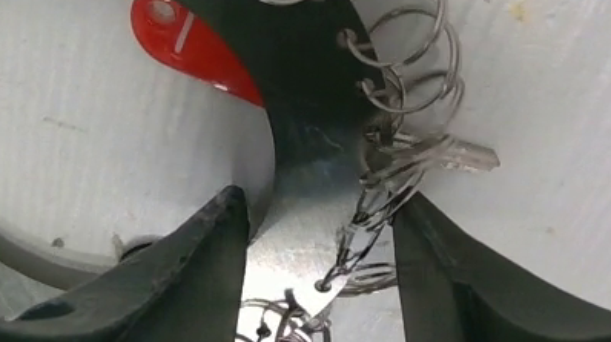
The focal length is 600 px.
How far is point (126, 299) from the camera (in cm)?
7.9
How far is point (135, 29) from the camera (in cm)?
13.1
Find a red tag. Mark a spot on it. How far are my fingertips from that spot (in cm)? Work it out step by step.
Where the fingertips would meet: at (320, 199), depth ≈ 14.9 cm
Red tag: at (168, 31), depth ≈ 13.0 cm
Forward = object depth − fingertip depth = 13.0 − 14.9 = -1.9 cm
Right of the fingertips ≈ -3.3 cm
Down from the fingertips ≈ -3.9 cm
Distance = √(forward² + right² + down²) = √((-1.9)² + (-3.3)² + (-3.9)²) = 5.5 cm
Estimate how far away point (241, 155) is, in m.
0.15
